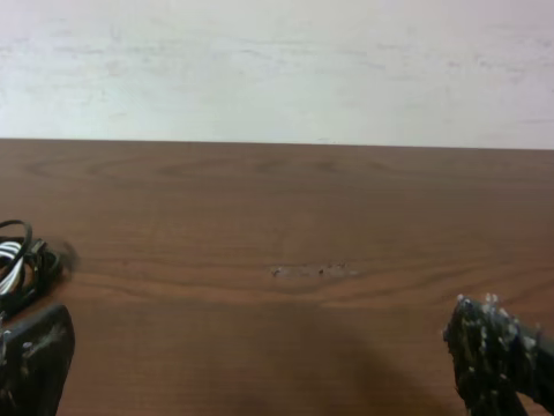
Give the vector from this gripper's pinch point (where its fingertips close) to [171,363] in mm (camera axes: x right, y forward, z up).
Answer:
(-71, 174, -79)

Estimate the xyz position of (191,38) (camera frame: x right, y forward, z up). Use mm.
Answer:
(-124, 528, 243)

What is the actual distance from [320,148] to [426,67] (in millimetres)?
194

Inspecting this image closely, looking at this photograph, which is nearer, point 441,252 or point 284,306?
point 284,306

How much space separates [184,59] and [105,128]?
176 mm

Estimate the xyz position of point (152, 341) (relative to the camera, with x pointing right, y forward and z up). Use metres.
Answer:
(-0.096, 0.283, -0.103)

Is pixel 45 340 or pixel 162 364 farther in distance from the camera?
pixel 162 364

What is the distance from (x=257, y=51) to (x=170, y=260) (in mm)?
341

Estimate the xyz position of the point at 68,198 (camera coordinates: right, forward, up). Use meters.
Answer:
(-0.260, 0.449, 0.012)

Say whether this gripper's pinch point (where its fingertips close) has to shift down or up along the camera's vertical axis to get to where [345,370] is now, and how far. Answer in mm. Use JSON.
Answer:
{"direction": "down", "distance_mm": 83}

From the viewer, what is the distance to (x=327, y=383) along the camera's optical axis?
0.27 metres

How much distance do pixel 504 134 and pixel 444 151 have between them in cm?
10.2

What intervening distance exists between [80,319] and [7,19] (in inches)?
18.67

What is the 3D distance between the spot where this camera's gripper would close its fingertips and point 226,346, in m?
0.21

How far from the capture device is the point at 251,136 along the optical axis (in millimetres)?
611

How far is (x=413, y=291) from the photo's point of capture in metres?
0.34

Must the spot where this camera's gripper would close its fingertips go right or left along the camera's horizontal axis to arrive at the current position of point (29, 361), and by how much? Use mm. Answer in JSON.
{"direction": "left", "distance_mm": 44}

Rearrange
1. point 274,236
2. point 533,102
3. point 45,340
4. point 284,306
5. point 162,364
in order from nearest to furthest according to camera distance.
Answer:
1. point 45,340
2. point 162,364
3. point 284,306
4. point 274,236
5. point 533,102

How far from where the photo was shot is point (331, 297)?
33.4 centimetres

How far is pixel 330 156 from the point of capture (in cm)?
58.4

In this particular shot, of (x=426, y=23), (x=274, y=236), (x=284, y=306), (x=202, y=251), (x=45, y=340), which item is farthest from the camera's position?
(x=426, y=23)

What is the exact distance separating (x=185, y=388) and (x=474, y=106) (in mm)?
580

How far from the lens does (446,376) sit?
0.28m

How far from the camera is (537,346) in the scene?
72mm

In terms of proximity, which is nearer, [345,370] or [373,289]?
[345,370]

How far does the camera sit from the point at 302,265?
0.37 m

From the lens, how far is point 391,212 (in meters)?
0.46
